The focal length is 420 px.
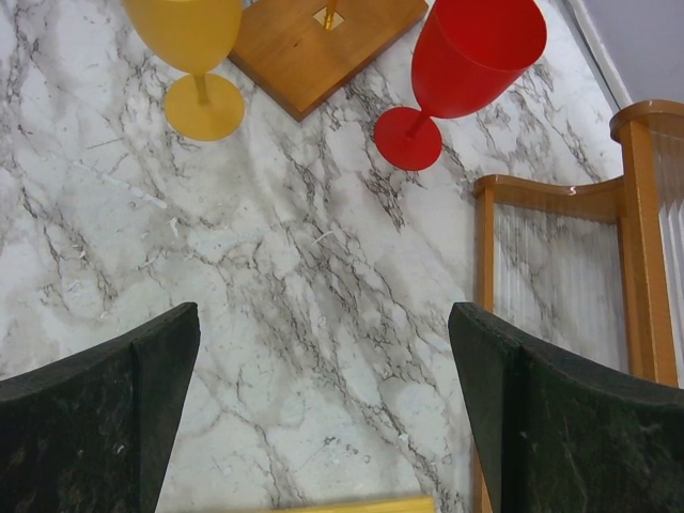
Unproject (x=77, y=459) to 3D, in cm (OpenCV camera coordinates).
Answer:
(-5.0, 3.8, 7.8)

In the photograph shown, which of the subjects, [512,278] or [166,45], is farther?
[512,278]

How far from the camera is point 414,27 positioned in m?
0.484

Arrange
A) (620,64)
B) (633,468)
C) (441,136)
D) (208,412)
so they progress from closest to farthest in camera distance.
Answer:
(633,468)
(208,412)
(441,136)
(620,64)

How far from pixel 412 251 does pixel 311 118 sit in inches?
6.66

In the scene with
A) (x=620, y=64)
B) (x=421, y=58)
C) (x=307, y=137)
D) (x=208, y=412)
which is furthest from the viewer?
(x=620, y=64)

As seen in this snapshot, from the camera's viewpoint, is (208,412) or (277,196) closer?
(208,412)

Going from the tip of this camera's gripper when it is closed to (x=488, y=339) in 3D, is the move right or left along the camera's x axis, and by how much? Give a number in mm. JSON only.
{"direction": "right", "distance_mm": 45}

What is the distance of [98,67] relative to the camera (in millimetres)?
396

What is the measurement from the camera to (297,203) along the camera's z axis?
1.315 ft

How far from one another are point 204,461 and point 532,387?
1.032 ft

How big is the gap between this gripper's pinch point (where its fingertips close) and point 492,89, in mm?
231

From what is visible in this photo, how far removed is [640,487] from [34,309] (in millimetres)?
399

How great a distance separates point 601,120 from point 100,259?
1.862ft

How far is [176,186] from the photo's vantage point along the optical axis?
382 mm

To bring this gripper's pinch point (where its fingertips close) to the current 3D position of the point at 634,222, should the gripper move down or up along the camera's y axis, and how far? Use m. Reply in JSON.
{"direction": "up", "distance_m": 0.042}

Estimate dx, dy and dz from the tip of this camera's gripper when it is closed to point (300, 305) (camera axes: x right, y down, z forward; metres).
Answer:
(-0.032, 0.023, 0.228)

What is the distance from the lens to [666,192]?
1.255ft

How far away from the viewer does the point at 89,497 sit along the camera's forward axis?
8.2 centimetres

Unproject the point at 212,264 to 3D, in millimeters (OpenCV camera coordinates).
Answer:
(-116, 5, 370)

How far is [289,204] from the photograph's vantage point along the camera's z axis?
1.308 feet

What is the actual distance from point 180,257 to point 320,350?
5.78 inches

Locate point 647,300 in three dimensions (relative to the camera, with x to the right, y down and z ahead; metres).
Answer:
(0.190, 0.027, 0.261)

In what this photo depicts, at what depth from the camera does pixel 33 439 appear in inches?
2.65

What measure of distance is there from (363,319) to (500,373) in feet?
0.929

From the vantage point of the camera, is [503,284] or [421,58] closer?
[421,58]

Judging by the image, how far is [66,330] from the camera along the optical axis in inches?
13.15
